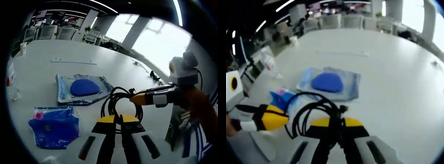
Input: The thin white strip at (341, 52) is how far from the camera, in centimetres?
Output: 39.9 centimeters
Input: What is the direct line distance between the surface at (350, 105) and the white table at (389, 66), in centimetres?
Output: 25.6 centimeters
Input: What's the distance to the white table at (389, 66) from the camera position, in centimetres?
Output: 29.5 centimeters
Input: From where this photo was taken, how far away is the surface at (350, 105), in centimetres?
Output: 21.3 centimeters
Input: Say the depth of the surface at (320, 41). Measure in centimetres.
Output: 56.2 centimeters
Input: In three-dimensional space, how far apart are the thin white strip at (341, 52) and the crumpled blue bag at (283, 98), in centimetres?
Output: 34.3 centimeters
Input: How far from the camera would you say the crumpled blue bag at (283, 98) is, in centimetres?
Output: 21.5 centimeters
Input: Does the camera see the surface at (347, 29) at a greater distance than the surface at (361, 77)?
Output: yes
